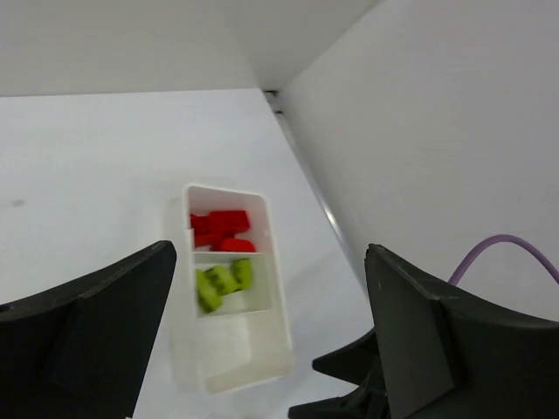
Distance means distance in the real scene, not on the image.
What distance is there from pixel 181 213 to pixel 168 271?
33.0 cm

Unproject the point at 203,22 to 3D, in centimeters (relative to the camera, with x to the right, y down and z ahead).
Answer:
(-10.8, -26.8, 47.8)

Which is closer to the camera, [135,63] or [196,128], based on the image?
[135,63]

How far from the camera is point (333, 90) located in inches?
29.78

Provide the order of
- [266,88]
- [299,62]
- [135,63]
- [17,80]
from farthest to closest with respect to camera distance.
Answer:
[266,88], [299,62], [135,63], [17,80]

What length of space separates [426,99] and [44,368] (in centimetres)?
69.7

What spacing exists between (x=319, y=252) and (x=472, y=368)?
65.8 cm

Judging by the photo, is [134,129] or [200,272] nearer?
[200,272]

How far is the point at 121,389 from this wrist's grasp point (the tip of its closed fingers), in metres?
0.073

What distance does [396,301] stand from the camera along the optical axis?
107 mm

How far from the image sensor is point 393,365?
0.361ft

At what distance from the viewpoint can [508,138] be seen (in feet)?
1.871

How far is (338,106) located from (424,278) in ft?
2.332

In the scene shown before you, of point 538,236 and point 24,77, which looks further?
point 538,236

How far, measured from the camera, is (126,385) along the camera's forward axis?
10.7 centimetres

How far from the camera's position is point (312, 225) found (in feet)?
2.410

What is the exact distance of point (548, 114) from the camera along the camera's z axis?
529 mm

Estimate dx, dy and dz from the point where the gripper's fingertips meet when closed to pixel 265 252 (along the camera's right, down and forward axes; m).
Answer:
(-0.015, 0.045, 0.382)

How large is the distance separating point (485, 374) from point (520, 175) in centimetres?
63.8

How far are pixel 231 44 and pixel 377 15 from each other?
0.987 ft

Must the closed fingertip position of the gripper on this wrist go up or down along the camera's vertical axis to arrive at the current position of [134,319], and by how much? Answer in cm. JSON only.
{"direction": "down", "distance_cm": 1.8}

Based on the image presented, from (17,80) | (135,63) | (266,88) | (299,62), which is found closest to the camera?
(17,80)

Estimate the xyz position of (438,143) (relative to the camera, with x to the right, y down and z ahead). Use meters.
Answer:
(0.301, -0.130, 0.644)

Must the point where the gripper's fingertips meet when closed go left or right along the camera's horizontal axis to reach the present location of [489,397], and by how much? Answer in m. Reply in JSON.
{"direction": "right", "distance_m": 0.045}

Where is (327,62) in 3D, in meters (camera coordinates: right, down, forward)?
(0.104, -0.330, 0.749)

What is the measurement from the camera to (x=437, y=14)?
589mm

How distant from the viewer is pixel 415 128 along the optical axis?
0.664m
